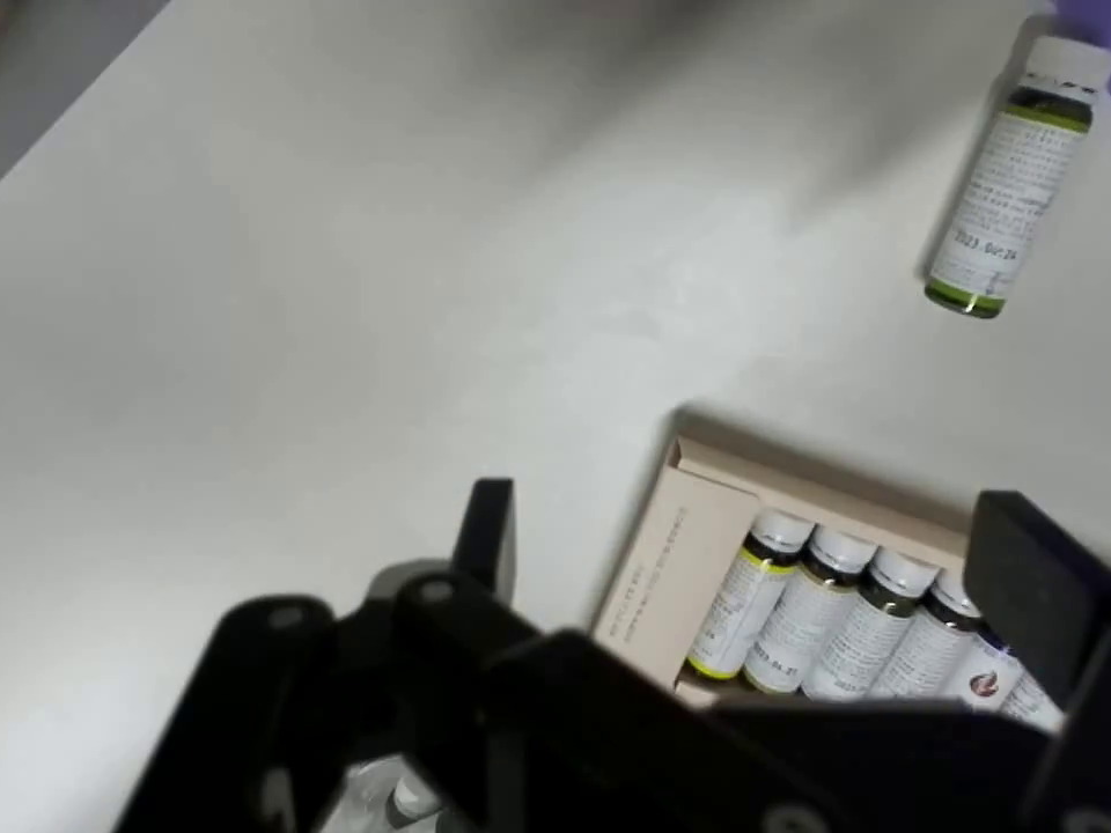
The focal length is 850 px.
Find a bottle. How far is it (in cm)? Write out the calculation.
Pixel: (1042, 123)
Endpoints: (981, 156), (1055, 192)
Apparent size = √((1055 - 981)² + (192 - 156)²) = 82 px
Physical size ≈ 2.3 cm
Distance = focal length · physical size / apparent size = 850 · 2.3 / 82 = 23.8 cm
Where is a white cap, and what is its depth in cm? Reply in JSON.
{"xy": [1073, 61], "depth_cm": 23.4}
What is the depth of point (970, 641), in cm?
31.1
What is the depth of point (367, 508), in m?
0.339
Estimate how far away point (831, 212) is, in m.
0.275
